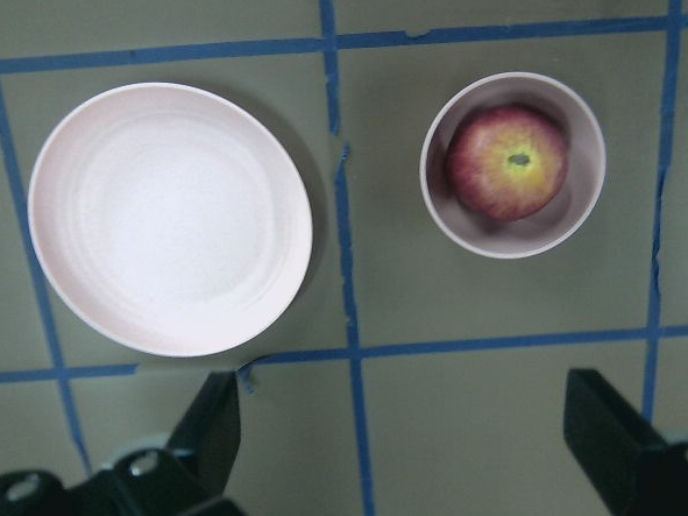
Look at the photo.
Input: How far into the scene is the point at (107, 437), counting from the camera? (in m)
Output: ~0.464 m.
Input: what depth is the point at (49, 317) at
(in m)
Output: ~0.437 m.
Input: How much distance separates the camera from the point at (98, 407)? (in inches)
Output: ~18.0 in.
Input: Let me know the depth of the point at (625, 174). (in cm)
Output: ~40.5 cm.
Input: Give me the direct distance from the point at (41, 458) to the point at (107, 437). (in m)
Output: ~0.062 m.
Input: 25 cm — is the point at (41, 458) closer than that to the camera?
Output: Nope.
